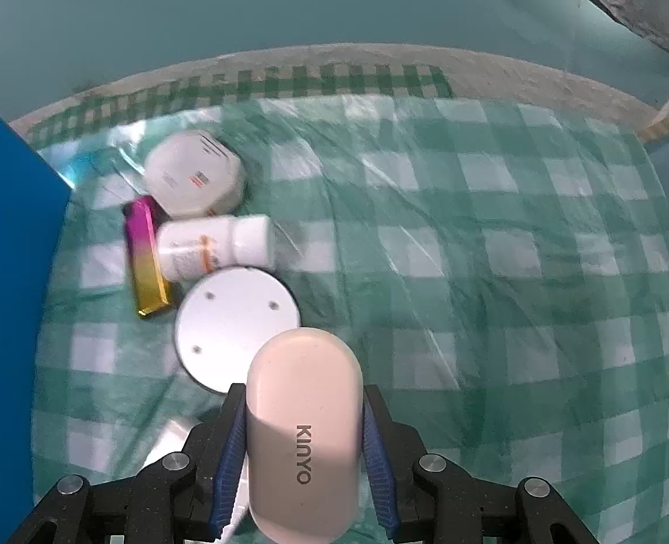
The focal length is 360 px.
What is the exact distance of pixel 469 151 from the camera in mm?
219

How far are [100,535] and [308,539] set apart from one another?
0.065 m

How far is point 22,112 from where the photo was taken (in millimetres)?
682

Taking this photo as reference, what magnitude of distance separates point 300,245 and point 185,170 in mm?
83

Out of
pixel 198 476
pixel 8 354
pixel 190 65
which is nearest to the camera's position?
pixel 198 476

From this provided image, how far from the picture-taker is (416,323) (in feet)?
0.592

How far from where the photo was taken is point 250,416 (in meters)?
0.096

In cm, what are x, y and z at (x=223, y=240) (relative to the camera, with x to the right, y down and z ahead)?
(-5.3, -1.6, 16.6)

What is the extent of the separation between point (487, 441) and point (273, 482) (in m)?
0.120

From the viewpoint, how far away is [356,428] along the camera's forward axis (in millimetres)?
98

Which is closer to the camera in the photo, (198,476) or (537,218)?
(198,476)

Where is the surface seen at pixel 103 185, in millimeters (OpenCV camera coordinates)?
(-167, -68, 219)

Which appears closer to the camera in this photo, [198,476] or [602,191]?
[198,476]

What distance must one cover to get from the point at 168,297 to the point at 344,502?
0.139m

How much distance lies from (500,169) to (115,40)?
0.839 m

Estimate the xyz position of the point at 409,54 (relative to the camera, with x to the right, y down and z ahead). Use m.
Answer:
(0.175, -0.485, 0.685)

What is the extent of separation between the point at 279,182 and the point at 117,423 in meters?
0.172

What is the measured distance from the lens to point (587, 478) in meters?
0.144

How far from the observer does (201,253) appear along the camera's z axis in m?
0.165

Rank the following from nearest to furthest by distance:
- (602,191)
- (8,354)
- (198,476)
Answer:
(198,476) < (8,354) < (602,191)

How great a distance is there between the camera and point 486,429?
0.160 metres

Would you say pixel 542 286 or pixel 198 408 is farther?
pixel 542 286

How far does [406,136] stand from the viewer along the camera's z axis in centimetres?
22.3
